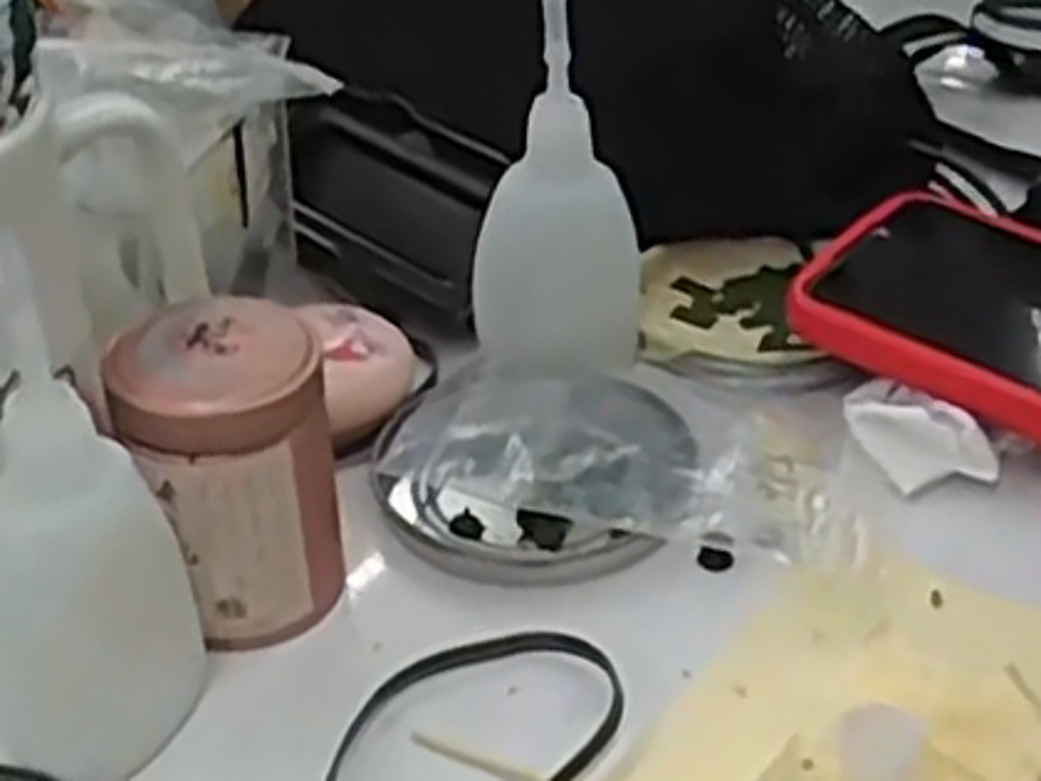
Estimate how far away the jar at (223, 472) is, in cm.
34.2
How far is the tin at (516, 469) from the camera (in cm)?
39.0
